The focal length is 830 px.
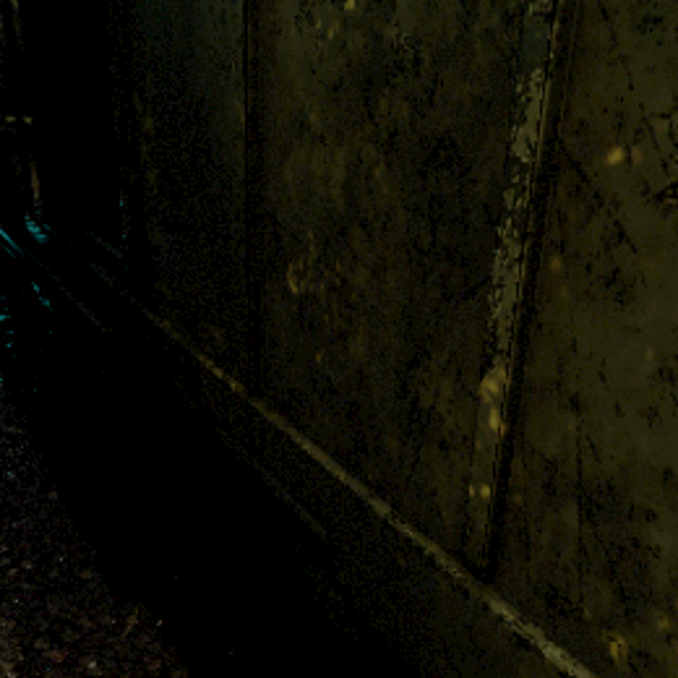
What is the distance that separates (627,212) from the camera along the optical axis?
142 centimetres

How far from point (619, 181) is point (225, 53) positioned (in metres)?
1.77

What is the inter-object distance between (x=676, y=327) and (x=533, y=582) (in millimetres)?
658

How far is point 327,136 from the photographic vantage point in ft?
7.63

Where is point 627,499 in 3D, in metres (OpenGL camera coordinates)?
(0.52, -0.29, -1.45)

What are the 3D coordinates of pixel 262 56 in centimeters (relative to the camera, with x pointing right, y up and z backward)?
(-21, 79, -263)

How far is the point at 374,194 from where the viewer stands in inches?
84.2

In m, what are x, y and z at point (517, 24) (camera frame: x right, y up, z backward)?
(0.33, 0.55, -1.63)

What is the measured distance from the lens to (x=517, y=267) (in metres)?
1.60

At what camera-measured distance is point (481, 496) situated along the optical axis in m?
1.76

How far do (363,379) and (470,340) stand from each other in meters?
0.51

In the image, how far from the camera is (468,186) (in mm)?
1799

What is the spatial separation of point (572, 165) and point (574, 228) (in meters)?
0.11

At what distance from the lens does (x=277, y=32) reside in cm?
252

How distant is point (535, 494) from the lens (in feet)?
5.48

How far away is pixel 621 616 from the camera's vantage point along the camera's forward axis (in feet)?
4.83

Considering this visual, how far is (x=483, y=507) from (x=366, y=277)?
0.73m
